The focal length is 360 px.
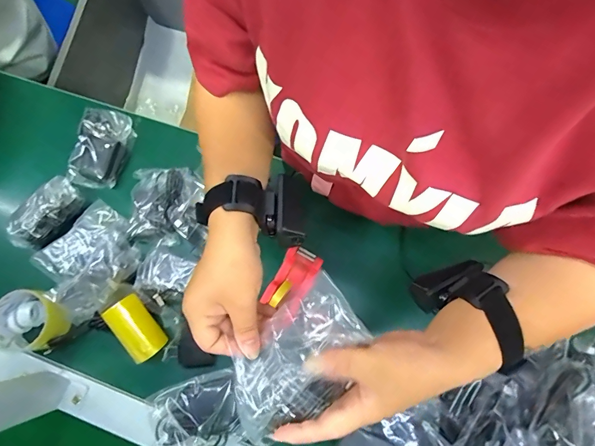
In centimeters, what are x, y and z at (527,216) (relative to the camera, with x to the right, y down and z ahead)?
(16.6, -0.5, 27.1)

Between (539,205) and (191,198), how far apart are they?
41.5cm

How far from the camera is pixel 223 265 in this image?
0.961ft

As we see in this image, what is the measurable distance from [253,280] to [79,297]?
1.044 ft

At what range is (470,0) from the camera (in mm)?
164

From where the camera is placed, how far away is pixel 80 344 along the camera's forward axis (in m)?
0.52

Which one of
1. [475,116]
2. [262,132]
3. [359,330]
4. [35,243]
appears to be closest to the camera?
[475,116]

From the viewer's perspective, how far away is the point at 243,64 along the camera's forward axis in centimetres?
29.4

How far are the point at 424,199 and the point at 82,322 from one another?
0.48m

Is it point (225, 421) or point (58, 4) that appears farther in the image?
point (58, 4)

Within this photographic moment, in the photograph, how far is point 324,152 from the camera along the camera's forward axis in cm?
27.3

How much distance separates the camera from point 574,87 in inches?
6.61

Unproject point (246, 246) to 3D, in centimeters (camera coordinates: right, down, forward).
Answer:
(-4.3, 2.0, 30.0)

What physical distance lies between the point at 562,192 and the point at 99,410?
22.93 inches

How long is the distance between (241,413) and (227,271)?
11.7 centimetres

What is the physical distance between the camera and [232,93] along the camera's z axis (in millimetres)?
334

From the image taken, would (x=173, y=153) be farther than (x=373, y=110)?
Yes

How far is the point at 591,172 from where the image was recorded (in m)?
0.22

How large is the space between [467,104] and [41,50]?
1053 mm

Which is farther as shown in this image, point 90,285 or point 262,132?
point 90,285

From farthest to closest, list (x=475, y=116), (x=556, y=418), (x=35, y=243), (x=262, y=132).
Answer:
(x=35, y=243), (x=556, y=418), (x=262, y=132), (x=475, y=116)

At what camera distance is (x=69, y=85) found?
2.548 feet

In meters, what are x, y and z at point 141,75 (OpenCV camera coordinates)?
(-0.445, -0.417, 1.003)
